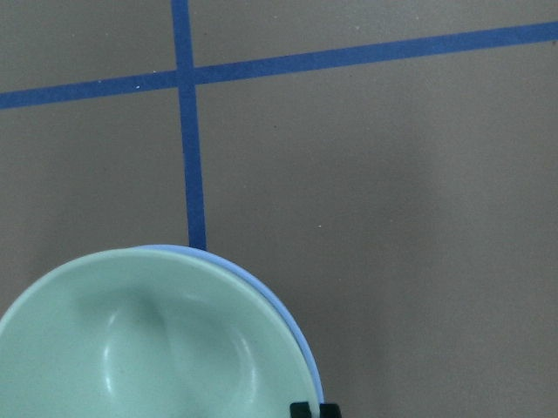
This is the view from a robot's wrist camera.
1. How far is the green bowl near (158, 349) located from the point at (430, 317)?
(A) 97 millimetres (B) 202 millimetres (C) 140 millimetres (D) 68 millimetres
(C) 140 millimetres
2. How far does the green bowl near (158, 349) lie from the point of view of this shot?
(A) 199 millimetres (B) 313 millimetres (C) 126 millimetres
(A) 199 millimetres
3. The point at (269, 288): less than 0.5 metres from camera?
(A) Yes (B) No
(A) Yes
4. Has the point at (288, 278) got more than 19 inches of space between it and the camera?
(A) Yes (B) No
(B) No
